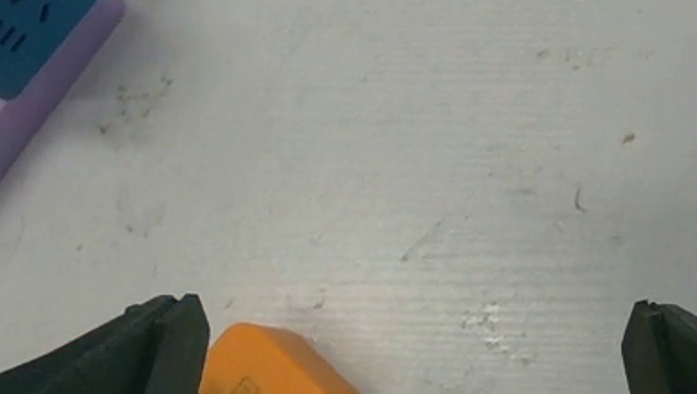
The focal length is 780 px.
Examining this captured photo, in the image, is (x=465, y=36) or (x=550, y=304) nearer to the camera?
(x=550, y=304)

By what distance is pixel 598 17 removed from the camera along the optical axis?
0.935ft

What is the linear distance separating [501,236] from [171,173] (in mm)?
138

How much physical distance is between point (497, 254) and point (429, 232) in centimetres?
2.7

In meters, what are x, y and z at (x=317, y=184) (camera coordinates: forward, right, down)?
(0.305, -0.011, -0.005)

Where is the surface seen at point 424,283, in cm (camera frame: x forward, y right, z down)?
(28.1, 2.8, 3.1)

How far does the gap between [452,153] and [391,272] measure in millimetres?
50

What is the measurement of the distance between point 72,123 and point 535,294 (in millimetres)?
211

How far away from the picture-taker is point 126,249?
325 mm

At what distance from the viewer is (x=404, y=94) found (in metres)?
0.303

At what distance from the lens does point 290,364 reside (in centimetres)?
25.6

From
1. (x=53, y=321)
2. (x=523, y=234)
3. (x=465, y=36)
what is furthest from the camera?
(x=53, y=321)

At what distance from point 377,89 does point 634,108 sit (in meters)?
0.098

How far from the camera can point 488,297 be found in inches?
10.72

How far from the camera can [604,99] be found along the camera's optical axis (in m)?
0.276

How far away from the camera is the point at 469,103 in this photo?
29.3 centimetres

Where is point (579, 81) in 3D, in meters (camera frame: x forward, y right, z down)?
(0.281, 0.085, -0.042)

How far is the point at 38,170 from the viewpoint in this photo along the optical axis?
1.145ft

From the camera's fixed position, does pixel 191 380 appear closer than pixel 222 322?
Yes

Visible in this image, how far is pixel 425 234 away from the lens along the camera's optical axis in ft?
0.937

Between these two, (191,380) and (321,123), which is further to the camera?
(321,123)

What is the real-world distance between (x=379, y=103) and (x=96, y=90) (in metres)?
0.128

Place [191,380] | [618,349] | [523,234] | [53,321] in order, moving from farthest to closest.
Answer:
[53,321] > [523,234] > [618,349] > [191,380]
